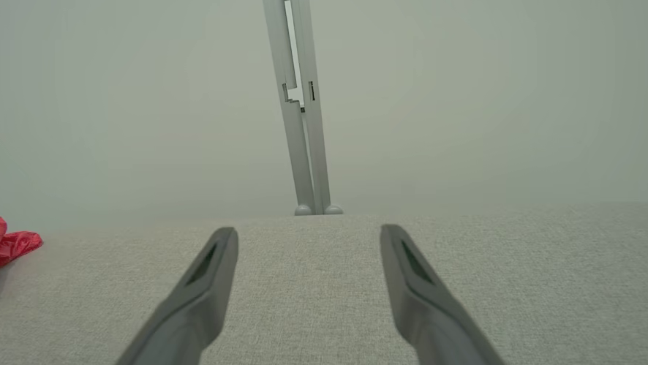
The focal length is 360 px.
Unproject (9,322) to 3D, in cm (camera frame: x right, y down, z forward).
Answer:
(-31.2, 13.8, 32.0)

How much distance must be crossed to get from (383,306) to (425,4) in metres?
0.532

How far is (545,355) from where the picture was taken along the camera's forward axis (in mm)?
240

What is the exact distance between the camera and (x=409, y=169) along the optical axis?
2.426 ft

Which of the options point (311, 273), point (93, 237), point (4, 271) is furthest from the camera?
point (93, 237)

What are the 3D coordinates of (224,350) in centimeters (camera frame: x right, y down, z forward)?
(-7.6, 12.9, 26.4)

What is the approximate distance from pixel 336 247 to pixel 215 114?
48.1 cm

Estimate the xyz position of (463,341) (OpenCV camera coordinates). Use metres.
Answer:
(0.027, 0.031, 0.070)

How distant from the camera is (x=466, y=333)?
71mm

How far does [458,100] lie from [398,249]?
0.645m

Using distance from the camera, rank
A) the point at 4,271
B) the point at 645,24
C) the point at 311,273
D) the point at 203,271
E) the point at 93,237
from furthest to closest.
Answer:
the point at 645,24
the point at 93,237
the point at 4,271
the point at 311,273
the point at 203,271

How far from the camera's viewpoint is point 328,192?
78.2 cm

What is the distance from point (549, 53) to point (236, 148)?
59.4 centimetres

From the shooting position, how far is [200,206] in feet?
2.745

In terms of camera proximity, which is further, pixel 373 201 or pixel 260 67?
pixel 373 201

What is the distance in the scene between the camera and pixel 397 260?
0.093 metres

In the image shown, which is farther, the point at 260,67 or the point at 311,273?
the point at 260,67

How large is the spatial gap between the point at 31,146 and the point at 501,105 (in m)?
1.043

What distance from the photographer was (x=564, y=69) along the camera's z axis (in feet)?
2.105

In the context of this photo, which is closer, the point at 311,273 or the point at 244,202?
the point at 311,273

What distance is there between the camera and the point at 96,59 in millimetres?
729

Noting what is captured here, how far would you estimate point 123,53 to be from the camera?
0.718 m

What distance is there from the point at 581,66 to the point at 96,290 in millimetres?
786
